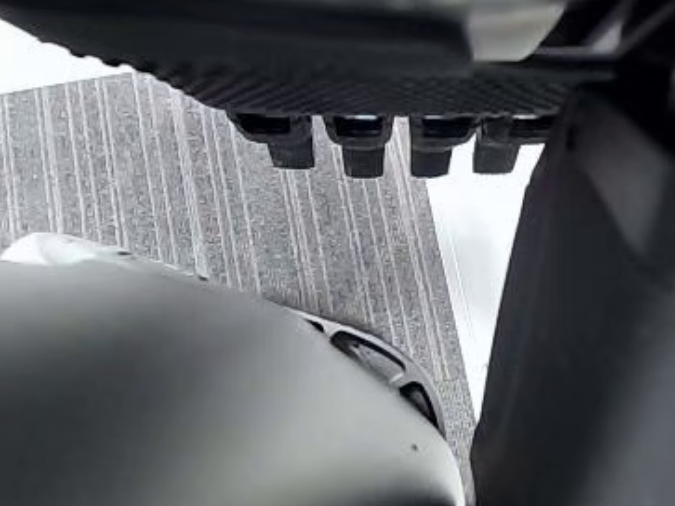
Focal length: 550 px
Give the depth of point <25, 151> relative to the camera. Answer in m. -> Estimated at 0.701 meters.
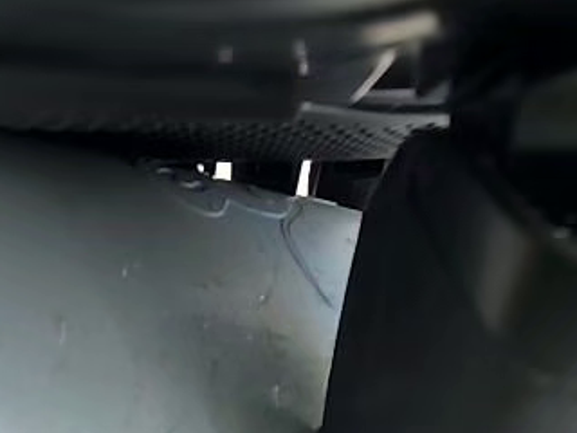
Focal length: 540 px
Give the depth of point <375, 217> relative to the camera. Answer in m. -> Estimated at 0.060 meters.
